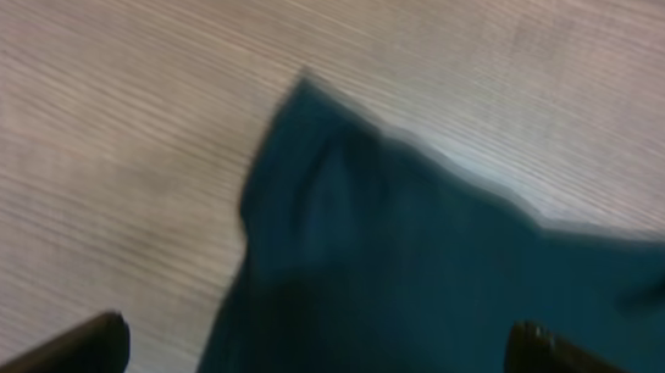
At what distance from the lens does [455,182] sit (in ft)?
0.77

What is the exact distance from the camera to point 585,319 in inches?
9.04

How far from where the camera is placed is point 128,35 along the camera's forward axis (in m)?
0.23

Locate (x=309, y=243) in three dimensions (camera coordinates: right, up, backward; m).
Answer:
(-0.013, -0.031, -0.218)

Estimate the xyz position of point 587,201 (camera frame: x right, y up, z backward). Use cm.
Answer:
(15.4, -0.9, -24.3)

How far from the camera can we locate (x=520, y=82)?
0.25 m

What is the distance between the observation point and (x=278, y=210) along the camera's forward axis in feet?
0.72

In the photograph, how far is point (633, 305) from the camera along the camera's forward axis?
0.23 meters

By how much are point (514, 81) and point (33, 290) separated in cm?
29.7

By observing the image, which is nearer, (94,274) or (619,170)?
(94,274)

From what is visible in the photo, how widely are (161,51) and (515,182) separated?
0.22 m

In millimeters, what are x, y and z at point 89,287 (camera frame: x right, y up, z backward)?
(-126, -52, -200)

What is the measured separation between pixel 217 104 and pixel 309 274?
0.358ft

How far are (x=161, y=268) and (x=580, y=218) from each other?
243 millimetres

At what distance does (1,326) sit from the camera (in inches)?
7.55

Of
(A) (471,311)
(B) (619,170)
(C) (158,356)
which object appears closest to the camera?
(C) (158,356)

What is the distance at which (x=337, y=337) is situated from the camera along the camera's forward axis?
0.692ft

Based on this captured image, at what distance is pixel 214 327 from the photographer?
20.4 cm

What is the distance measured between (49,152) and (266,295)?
14.1 centimetres

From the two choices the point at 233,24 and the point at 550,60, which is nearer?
the point at 233,24

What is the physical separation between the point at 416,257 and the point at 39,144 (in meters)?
0.22

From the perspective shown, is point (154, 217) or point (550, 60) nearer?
point (154, 217)

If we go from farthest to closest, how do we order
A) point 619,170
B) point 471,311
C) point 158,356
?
point 619,170 > point 471,311 > point 158,356
